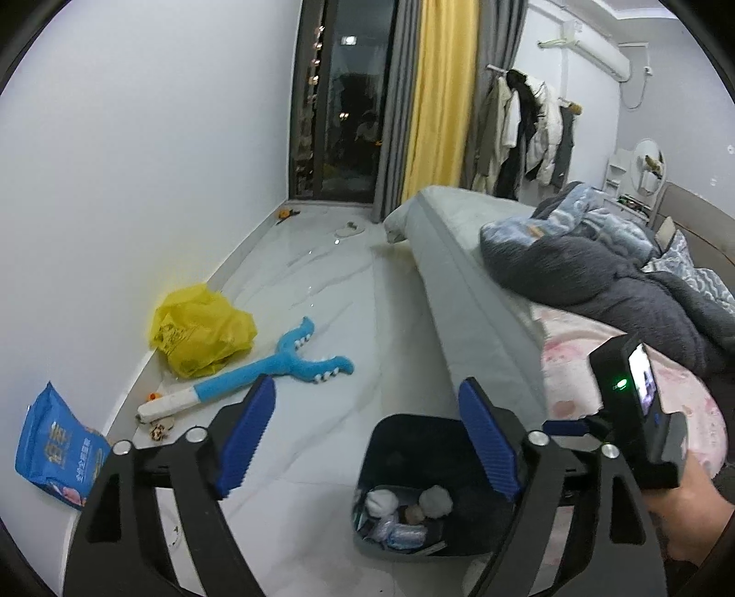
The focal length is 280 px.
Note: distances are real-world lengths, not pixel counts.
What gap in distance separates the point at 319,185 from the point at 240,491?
2.239 metres

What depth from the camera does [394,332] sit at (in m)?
1.013

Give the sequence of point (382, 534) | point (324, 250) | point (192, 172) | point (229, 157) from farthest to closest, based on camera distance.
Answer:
point (324, 250)
point (229, 157)
point (192, 172)
point (382, 534)

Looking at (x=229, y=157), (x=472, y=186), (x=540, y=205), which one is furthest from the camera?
(x=472, y=186)

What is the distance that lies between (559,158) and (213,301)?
2.366m

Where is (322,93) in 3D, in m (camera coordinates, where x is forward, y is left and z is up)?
(1.758, 0.339, 1.665)

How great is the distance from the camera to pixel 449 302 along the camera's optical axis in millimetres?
678

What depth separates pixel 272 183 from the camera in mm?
1751

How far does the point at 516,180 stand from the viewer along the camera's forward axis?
5.503 feet

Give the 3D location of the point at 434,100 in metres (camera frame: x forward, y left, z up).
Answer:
(1.520, -0.471, 1.389)

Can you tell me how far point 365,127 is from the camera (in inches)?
78.04

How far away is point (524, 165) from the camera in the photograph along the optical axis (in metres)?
1.800

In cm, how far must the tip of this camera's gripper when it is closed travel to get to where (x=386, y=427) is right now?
31.4

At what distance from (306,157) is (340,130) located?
0.360m

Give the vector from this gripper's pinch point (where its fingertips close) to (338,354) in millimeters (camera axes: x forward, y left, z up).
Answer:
(772, 88, -126)

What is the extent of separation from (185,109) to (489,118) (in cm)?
171.1

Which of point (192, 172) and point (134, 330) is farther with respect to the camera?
point (192, 172)

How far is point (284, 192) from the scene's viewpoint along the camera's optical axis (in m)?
2.087

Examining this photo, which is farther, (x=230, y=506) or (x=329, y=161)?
(x=329, y=161)

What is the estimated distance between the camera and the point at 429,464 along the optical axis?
0.480 m

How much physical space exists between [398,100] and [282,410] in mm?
1893

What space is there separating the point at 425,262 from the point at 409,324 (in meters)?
0.250

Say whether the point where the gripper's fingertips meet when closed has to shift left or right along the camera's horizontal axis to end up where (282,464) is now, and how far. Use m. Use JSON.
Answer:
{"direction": "left", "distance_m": 0.196}

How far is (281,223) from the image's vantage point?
190.9 centimetres

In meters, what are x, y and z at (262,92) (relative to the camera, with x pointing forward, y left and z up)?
(1.206, 0.592, 1.214)

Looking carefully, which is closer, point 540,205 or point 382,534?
point 382,534

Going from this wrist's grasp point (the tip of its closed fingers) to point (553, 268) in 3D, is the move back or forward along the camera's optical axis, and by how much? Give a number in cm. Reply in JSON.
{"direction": "forward", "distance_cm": 23.1}
